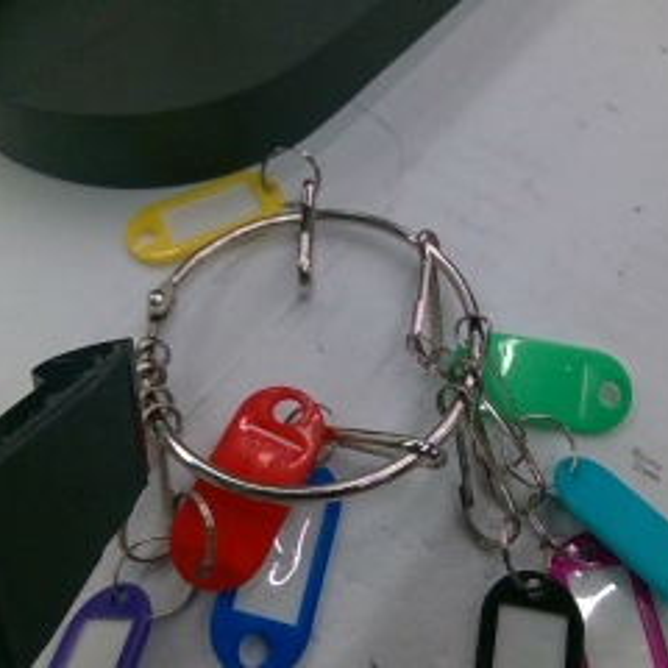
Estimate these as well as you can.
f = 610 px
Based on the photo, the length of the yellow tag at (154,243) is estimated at 4.9 cm.
